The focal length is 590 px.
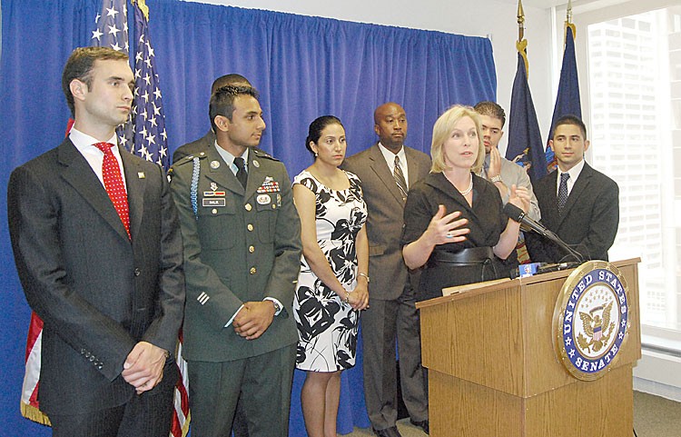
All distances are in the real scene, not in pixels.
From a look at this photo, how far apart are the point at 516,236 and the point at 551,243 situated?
1.07 metres

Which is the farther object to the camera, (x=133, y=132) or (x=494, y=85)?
(x=494, y=85)

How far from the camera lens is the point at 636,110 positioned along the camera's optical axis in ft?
14.4

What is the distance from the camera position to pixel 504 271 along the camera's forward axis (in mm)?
2617

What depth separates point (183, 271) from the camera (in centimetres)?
223

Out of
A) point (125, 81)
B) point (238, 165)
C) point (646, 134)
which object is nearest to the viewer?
point (125, 81)

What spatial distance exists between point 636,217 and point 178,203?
3.51m

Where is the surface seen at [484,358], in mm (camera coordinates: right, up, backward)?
(509, -495, -2074)

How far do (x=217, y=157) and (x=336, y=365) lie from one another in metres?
1.25

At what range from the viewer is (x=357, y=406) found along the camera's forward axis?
3805mm

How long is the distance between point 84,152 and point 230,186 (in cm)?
61

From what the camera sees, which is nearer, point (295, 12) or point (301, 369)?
point (301, 369)

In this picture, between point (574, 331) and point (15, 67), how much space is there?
2.73 meters

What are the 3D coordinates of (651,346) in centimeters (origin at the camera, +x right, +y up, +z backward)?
(224, -92, -421)

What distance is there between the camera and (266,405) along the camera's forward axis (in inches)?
96.0

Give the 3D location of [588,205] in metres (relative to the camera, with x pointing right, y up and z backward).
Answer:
(1.41, 0.07, -3.34)

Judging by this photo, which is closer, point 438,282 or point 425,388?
point 438,282

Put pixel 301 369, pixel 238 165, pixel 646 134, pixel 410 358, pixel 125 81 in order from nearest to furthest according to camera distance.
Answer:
pixel 125 81 < pixel 238 165 < pixel 301 369 < pixel 410 358 < pixel 646 134

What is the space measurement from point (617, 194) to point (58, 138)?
3.04m

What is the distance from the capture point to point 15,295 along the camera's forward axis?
2.82 m

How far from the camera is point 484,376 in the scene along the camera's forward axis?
2074mm

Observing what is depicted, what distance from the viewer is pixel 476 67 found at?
4441mm

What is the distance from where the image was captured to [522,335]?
75.8 inches
